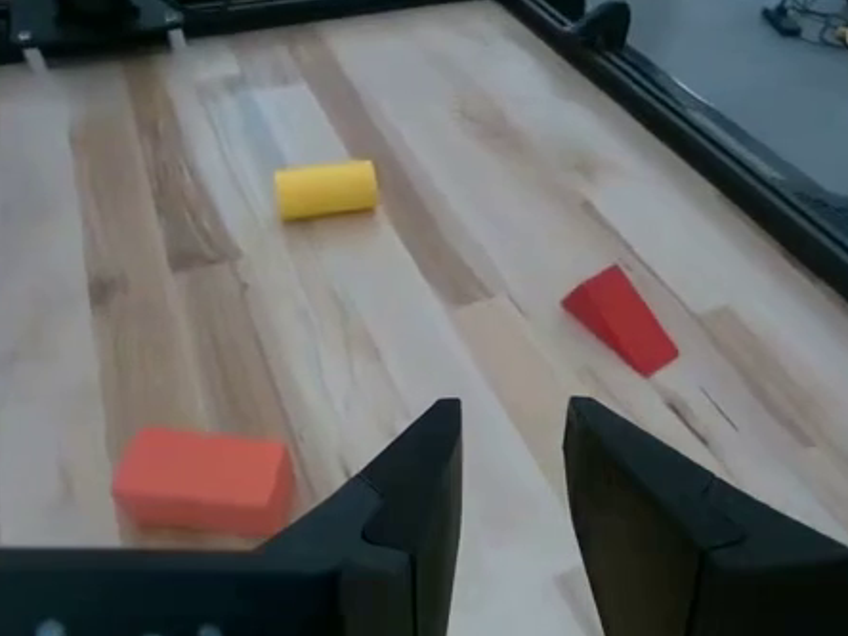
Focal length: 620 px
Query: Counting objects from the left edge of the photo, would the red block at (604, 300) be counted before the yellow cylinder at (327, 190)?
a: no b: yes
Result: a
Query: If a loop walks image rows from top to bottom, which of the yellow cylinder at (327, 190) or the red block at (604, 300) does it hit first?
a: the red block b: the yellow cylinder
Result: b
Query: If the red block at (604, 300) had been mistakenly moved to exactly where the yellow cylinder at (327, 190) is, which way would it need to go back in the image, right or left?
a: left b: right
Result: b
